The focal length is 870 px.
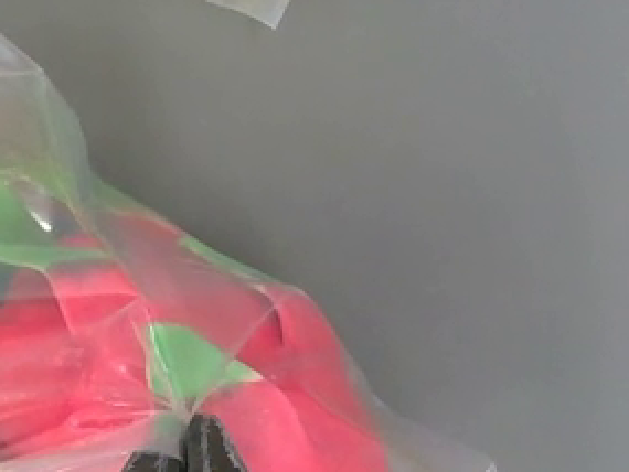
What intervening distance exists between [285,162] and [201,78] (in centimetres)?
3.7

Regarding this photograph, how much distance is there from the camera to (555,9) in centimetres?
28.0

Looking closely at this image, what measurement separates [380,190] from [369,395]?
0.062m

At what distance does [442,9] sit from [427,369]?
0.361 feet

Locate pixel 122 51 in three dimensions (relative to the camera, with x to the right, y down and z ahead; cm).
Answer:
(-6.0, -5.7, 27.0)

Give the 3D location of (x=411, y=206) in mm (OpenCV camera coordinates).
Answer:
(29, -9, 270)

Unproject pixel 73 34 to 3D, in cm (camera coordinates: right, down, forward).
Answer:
(-7.5, -6.3, 27.0)

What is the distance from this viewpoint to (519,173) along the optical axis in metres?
0.274

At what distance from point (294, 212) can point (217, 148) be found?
0.031m

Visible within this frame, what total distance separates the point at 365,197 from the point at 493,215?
0.128 feet

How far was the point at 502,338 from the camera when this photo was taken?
0.877 feet

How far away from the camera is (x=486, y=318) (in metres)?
0.268

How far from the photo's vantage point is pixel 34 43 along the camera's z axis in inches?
10.59

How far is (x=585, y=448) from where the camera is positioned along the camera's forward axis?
0.265 m

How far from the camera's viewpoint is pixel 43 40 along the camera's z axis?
0.269 metres

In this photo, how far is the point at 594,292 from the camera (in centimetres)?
27.1

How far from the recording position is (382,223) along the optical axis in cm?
26.9

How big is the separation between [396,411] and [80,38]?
0.151 m
